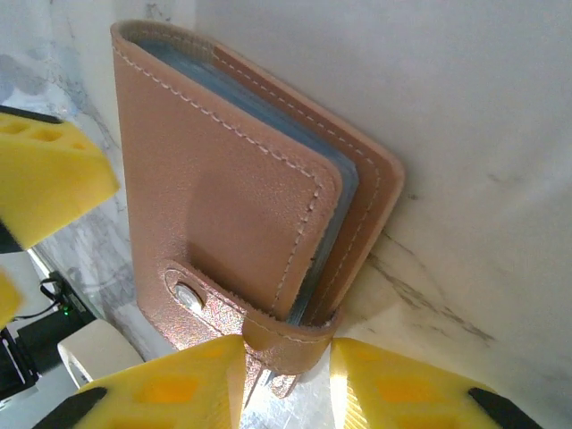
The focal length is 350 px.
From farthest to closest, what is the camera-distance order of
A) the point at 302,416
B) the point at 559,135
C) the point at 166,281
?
1. the point at 302,416
2. the point at 166,281
3. the point at 559,135

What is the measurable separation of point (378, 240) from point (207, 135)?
0.139 feet

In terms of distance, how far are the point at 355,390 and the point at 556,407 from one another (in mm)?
36

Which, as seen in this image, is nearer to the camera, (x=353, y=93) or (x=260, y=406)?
(x=353, y=93)

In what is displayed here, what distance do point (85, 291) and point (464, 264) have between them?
403mm

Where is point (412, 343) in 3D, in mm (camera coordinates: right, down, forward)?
(29, 29, 81)

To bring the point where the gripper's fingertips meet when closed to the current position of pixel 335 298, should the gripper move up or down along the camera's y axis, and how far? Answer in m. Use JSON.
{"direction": "up", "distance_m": 0.018}

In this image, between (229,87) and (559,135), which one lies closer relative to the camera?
(559,135)

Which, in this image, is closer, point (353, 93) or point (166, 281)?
point (353, 93)

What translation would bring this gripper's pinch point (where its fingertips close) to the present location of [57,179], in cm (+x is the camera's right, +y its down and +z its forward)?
(-8.5, -5.0, 3.6)

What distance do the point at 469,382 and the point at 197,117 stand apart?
0.240 ft

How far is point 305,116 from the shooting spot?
72mm

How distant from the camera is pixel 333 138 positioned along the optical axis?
0.069 metres

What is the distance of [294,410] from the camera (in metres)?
0.135

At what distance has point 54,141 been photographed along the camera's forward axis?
0.129m

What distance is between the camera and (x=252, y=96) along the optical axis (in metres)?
0.078

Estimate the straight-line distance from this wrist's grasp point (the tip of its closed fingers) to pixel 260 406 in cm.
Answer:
8.1

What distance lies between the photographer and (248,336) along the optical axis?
0.285 feet

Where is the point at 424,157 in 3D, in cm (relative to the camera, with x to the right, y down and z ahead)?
(2.5, -1.1, 6.3)

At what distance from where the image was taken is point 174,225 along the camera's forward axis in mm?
92

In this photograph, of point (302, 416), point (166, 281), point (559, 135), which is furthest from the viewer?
point (302, 416)

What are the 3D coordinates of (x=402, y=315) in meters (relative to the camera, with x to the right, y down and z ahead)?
(0.027, 0.023, 0.080)

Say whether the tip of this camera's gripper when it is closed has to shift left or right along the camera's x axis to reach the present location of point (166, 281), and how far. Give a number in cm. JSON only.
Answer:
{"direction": "left", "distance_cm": 3.6}

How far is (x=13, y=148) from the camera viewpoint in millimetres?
121

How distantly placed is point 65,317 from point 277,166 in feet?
1.532

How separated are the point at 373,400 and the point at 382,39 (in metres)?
0.062

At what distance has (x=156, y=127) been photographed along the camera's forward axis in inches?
3.11
